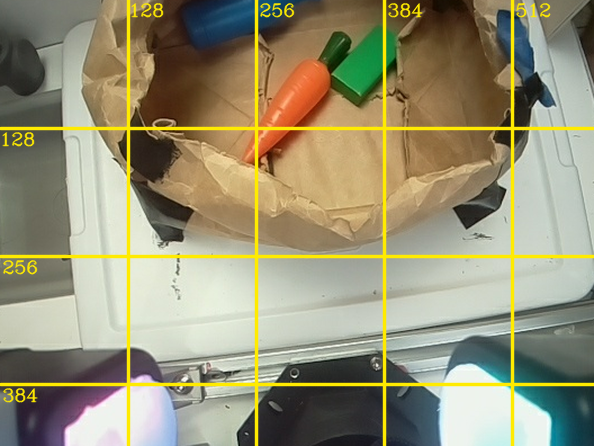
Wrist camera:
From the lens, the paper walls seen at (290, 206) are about 6.6 inches away.
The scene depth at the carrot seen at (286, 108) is 10.7 inches.
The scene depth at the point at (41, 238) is 11.9 inches.
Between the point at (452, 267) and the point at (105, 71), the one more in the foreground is the point at (105, 71).
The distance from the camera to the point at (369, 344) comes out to 10.8 inches.
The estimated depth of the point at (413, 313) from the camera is 10.9 inches.
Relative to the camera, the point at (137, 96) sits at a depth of 7.6 inches.
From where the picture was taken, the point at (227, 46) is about 12.1 inches away.
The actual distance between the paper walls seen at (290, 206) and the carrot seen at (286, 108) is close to 5.1 inches.
